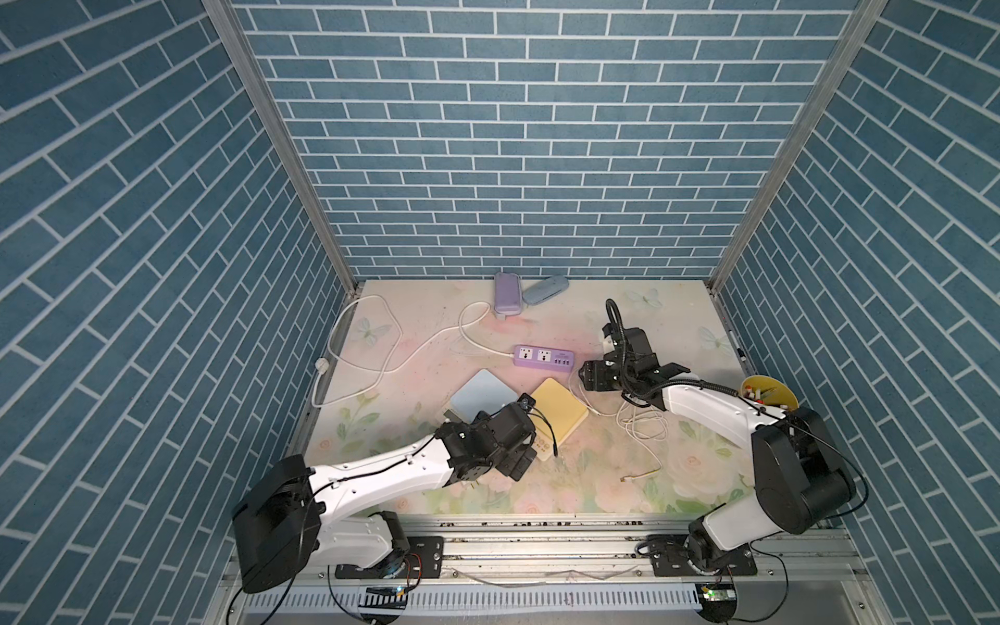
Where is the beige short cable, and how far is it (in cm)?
(655, 471), 86.0 cm
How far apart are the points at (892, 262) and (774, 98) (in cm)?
43.0
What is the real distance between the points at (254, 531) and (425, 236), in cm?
84.5
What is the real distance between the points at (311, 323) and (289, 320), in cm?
9.9
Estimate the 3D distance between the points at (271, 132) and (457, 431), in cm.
80.2
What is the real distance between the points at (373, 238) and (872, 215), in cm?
116.9
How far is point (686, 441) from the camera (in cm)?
91.0
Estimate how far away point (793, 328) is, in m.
0.930
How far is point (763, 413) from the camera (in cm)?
50.6
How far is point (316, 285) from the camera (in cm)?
107.7
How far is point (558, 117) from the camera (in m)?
0.872
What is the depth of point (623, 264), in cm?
122.4
